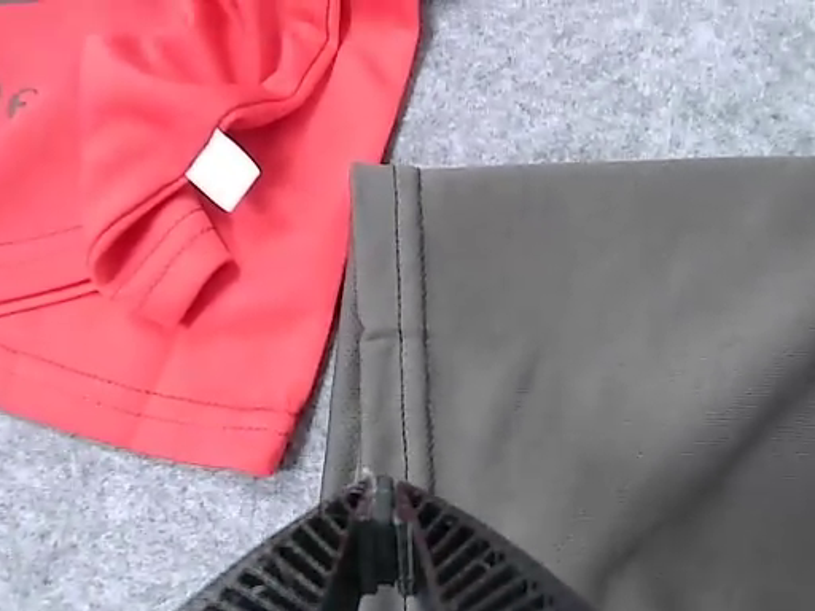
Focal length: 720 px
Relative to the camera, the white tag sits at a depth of 20 centimeters.
